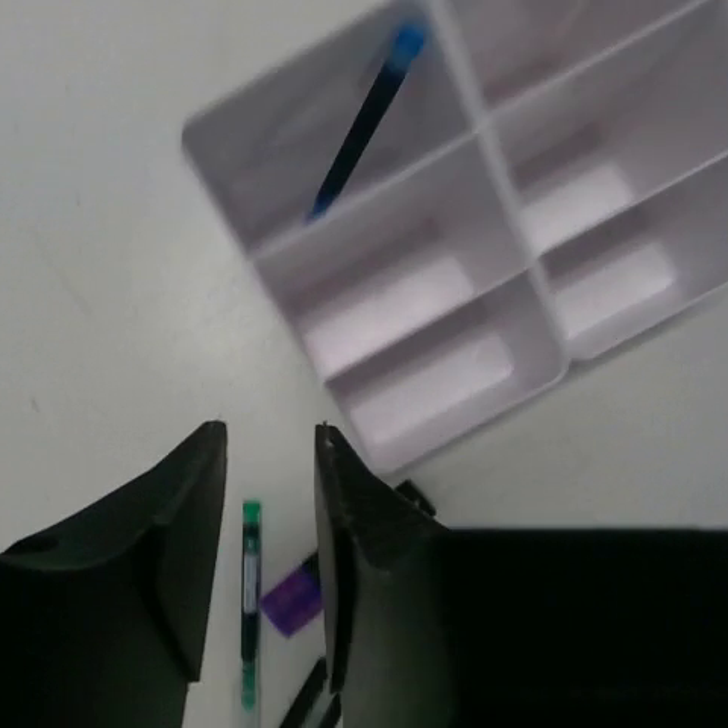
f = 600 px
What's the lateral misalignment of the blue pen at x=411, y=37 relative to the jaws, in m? right: 0.046 m
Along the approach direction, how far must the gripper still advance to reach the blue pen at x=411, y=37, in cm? 13.5 cm
